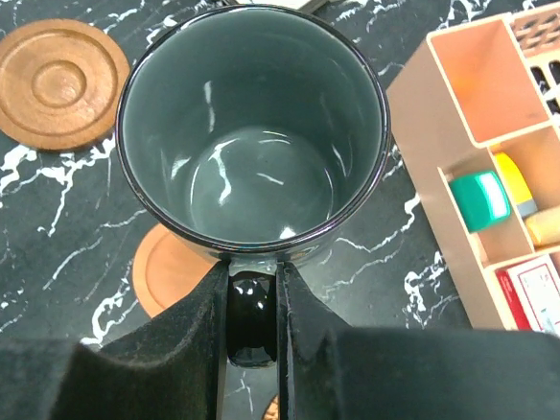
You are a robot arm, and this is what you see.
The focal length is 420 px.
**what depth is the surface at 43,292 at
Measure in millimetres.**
Approx. 293 mm.

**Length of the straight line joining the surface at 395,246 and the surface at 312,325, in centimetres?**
Approx. 26.6 cm.

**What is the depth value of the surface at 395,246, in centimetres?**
Approx. 33.7 cm.

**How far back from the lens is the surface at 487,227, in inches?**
Approx. 11.9 in.

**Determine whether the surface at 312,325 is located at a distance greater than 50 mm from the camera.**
Yes.

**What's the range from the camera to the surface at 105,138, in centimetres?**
Approx. 32.2 cm.

